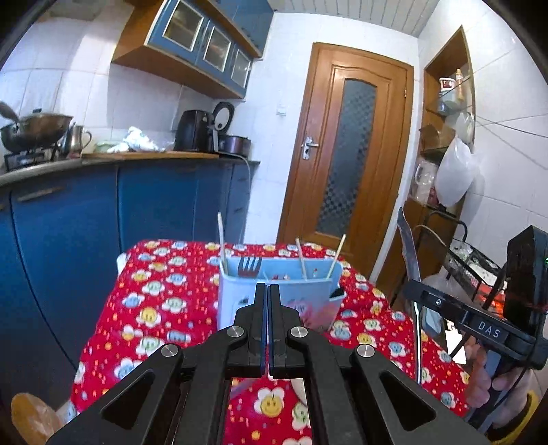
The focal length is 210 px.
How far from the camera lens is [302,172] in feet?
5.124

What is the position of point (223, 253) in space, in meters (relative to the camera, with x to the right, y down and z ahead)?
(-0.060, 0.024, 0.274)

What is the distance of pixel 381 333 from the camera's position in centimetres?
31.6

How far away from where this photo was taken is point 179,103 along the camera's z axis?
3.955 feet

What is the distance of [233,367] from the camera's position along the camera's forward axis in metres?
0.064

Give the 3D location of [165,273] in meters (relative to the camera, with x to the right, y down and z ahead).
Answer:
(-0.208, 0.078, 0.383)

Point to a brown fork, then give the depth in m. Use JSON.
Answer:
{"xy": [249, 267], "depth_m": 0.233}

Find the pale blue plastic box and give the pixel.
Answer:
(236, 304)

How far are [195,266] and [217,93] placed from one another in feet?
5.006

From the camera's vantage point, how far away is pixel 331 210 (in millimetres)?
1598

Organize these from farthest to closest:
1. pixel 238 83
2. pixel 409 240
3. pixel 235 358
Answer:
pixel 238 83, pixel 409 240, pixel 235 358

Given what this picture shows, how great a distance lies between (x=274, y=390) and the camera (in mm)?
204

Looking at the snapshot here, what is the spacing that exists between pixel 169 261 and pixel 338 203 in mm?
1398

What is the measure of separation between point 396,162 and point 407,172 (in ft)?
0.386

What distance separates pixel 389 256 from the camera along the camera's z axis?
4.651 ft

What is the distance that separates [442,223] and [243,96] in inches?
65.21

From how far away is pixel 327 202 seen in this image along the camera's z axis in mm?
1587

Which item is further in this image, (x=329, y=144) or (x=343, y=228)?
(x=343, y=228)

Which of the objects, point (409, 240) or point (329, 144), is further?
point (329, 144)
